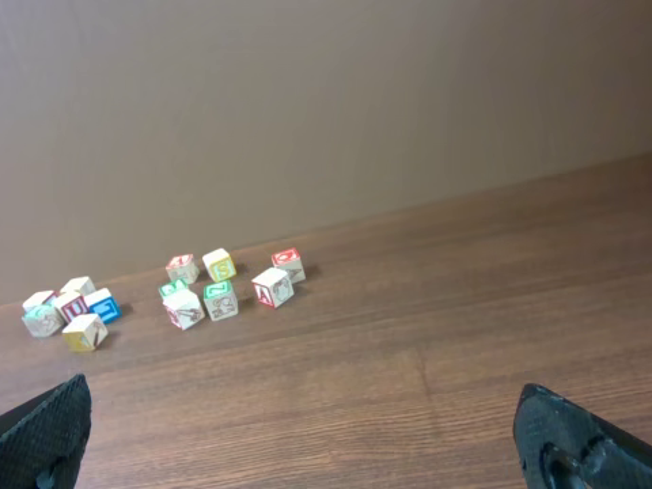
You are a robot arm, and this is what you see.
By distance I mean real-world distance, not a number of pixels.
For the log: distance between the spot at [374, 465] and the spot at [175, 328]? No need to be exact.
About 28 centimeters.
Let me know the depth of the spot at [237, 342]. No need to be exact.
It's about 43 centimeters away.
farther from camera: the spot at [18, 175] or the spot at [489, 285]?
The spot at [18, 175] is more distant.
